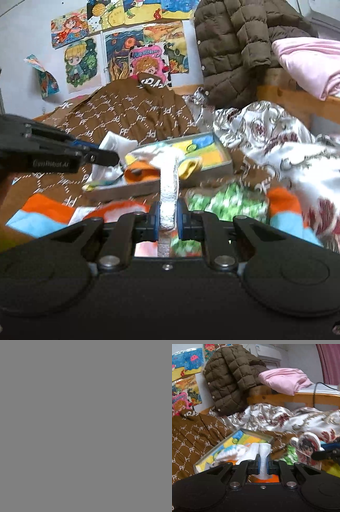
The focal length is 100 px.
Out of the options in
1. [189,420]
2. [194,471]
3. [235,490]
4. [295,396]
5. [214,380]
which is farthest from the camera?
[214,380]

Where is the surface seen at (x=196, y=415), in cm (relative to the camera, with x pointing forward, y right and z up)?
(60.7, -43.6, 9.7)

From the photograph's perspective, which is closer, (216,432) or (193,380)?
(216,432)

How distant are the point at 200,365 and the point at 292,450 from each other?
50.37 inches

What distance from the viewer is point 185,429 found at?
514mm

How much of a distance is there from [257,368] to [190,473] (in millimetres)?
947

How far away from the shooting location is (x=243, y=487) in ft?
0.187

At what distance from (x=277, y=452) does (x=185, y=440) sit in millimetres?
516

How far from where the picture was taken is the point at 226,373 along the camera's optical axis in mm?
696

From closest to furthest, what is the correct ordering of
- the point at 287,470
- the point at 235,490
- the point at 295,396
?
the point at 235,490
the point at 287,470
the point at 295,396

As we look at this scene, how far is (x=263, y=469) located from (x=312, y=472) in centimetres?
6.8

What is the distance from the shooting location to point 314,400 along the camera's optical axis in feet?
1.414

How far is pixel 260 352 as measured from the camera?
1.259m

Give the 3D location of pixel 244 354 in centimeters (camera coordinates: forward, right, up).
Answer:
(62.5, -11.0, 61.1)

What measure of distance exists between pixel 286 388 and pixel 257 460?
1.646 feet

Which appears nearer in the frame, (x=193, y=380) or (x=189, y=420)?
(x=189, y=420)

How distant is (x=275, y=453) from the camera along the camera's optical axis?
0.362 metres

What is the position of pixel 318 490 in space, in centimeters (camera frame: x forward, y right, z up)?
(4.2, 3.9, -3.9)

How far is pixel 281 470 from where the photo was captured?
0.250ft

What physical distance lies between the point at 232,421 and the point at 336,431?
0.671 m

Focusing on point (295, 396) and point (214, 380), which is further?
point (214, 380)

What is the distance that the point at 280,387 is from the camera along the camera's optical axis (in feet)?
1.704

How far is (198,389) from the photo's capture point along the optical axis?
0.920 metres
